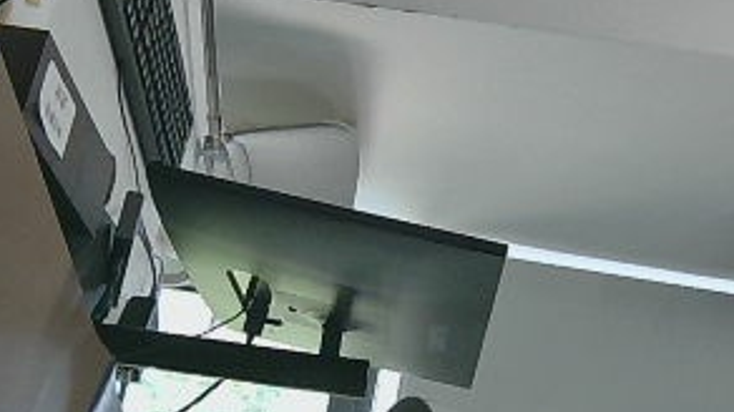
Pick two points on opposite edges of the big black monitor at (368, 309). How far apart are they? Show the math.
Actual size ≈ 30.9 cm
Endpoints: (187, 267), (483, 336)
Size in the image = √((483 − 187)² + (336 − 267)²) = 304 px
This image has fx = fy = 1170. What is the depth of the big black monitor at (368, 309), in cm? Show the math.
Distance from the camera = focal length × actual size / size in the image = 1170 × 30.9 / 304 = 118.9 cm
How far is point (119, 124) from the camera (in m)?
1.337
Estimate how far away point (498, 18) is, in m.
2.322
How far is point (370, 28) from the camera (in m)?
2.393
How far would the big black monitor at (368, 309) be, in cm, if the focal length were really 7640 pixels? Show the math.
Distance from the camera = focal length × actual size / size in the image = 7640 × 30.9 / 304 = 776.6 cm
